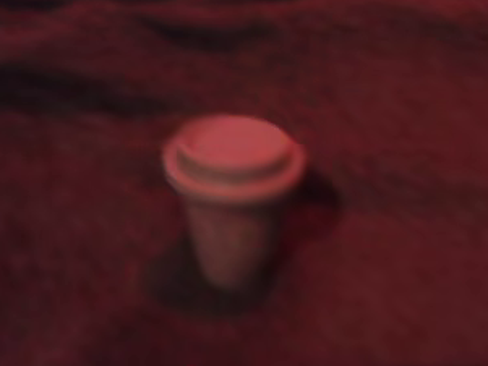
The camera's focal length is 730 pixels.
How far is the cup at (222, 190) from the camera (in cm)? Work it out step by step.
Physical size ≈ 4.0 cm
Edge pixels: (198, 257), (249, 117)
Size in pixels = sqrt((249 - 198)^2 + (257 - 117)^2) = 149 px
Depth = focal length * physical size / size in pixels = 730 * 4.0 / 149 = 19.6 cm
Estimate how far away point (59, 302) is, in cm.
19.7
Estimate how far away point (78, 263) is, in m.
0.209
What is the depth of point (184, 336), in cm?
19.1
